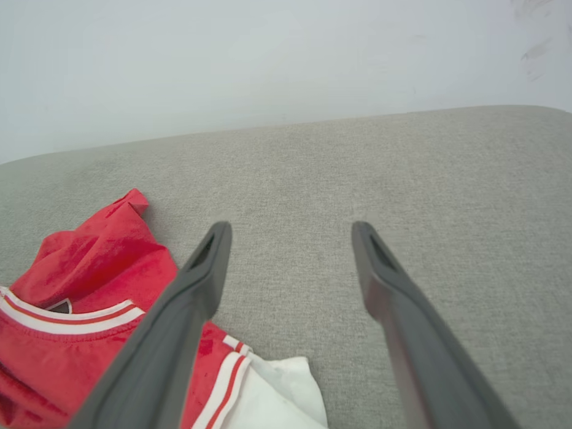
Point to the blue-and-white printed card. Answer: No blue-and-white printed card in view, so I can't say.
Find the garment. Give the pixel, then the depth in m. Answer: column 50, row 314, 0.226 meters
